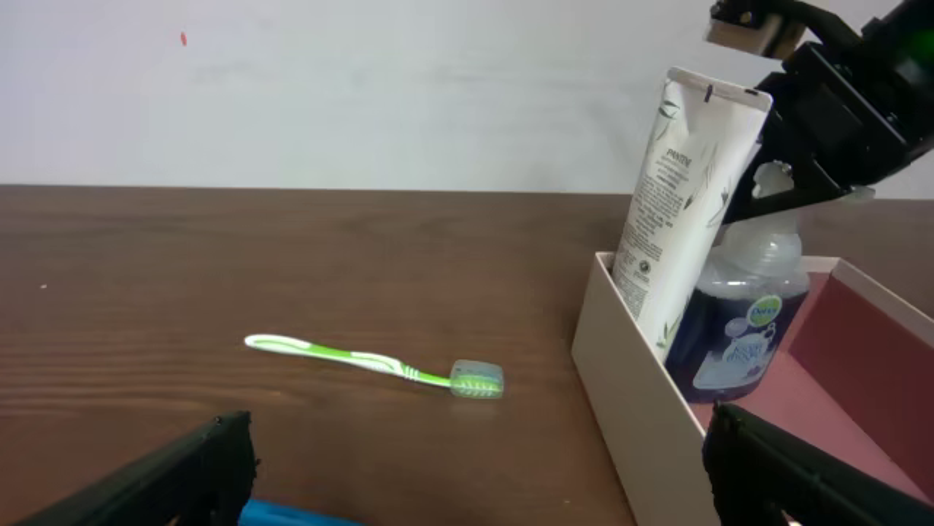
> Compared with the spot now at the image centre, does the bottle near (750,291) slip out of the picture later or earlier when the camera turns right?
Later
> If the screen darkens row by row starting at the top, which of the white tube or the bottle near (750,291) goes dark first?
The white tube
